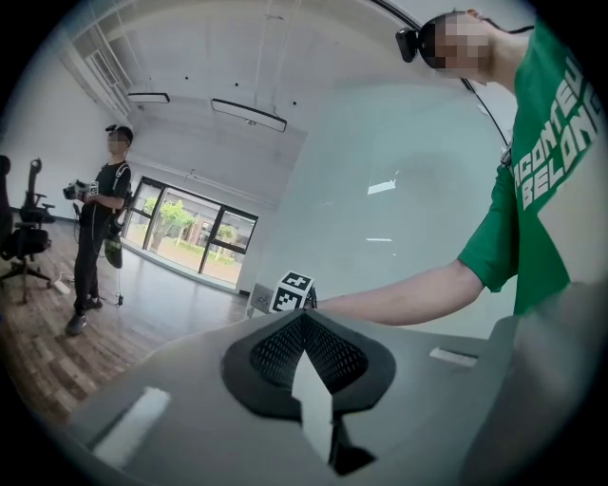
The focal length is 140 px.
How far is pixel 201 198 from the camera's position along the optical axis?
111.35 inches

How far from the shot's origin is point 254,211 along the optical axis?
2999 millimetres

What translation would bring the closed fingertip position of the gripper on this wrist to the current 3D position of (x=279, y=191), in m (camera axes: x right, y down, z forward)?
(-0.570, -1.142, 2.946)

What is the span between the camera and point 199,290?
216.6cm

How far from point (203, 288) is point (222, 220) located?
4.952 feet

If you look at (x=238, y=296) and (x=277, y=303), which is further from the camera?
(x=238, y=296)

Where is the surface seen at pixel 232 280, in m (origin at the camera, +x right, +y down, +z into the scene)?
(-1.649, 0.918, 2.976)

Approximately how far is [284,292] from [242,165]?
3.350 m

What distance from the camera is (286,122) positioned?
165.2 cm

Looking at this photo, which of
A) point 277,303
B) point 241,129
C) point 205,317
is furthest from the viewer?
point 241,129

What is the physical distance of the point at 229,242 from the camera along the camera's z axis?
2994mm

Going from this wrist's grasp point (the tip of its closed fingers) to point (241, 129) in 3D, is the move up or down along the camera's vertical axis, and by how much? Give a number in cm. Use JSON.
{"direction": "up", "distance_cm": 237.1}

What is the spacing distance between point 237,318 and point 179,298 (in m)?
0.925

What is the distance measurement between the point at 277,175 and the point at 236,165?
95.5 cm

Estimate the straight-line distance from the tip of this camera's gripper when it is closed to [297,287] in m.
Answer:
0.163

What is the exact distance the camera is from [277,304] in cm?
26.5

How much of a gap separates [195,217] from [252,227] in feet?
4.513

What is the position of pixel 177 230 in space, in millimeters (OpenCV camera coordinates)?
(-2941, -229, 2645)

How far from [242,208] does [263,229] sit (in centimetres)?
66.2

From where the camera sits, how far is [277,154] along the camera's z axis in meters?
3.006

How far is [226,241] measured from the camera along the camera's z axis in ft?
9.775

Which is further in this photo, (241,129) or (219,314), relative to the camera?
(241,129)

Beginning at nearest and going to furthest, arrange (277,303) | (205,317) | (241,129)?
(277,303)
(205,317)
(241,129)

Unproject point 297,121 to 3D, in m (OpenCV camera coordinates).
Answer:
(-0.133, -2.167, 2.178)

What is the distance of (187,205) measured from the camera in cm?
273.1
